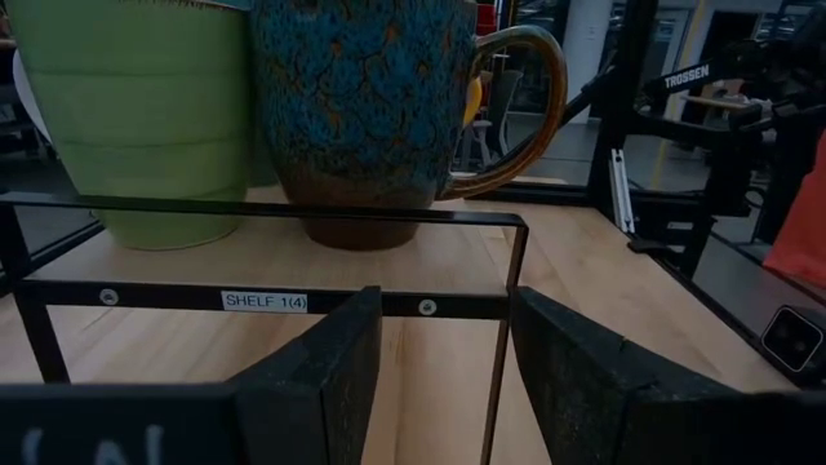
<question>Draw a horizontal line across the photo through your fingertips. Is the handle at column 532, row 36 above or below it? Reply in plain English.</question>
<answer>In the photo, the handle at column 532, row 36 is above the fingertips.</answer>
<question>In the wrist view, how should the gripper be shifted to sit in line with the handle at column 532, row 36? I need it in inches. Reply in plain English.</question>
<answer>You'd go 1.5in to the right and 2.9in up.</answer>
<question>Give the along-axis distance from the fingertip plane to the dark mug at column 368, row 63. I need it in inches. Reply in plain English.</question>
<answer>Still 2.6in.</answer>
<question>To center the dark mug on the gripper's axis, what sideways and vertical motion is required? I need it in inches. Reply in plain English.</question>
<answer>Go 1.1in to the left and 2.5in up.</answer>
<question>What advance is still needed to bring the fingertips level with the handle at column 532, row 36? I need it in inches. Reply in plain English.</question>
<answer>Approx. 3.8in.</answer>
